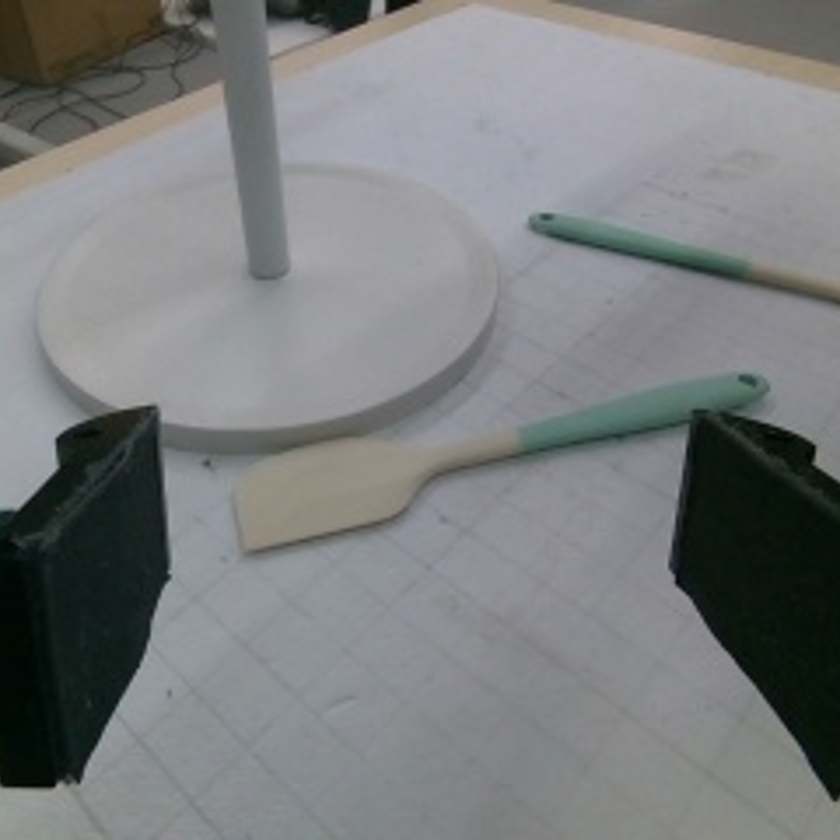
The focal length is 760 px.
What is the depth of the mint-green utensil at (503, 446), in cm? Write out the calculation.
Physical size ≈ 20.6 cm
Endpoints: (234, 509), (766, 386)
Size in pixels = √((766 − 234)² + (509 − 386)²) = 546 px
Depth = focal length × physical size ÷ size in pixels = 760 × 20.6 ÷ 546 = 28.7 cm
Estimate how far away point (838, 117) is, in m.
0.47
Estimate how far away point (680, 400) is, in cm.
28.7
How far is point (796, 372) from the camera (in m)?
0.31
